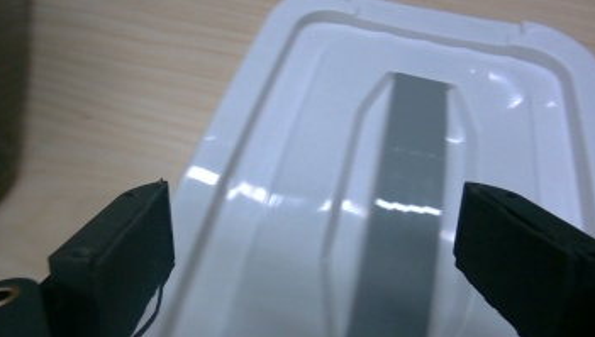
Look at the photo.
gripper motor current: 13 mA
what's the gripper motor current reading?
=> The gripper motor current is 13 mA.
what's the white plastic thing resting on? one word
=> Table
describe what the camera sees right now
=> A white plastic lid or tray with rounded corners and a grey strip down its middle fills most of the view, on a light wood-grain surface. Two black gripper fingers come in from the left and right edges, and a dark blurry shape sits at the upper left. The image is a bit blurry, with bright reflections on the shiny plastic.
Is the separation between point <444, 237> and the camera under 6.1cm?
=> No
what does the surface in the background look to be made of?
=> Light wood or wood laminate
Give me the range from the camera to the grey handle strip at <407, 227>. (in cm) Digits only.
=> 14.9
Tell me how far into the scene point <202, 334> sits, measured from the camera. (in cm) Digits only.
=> 12.5
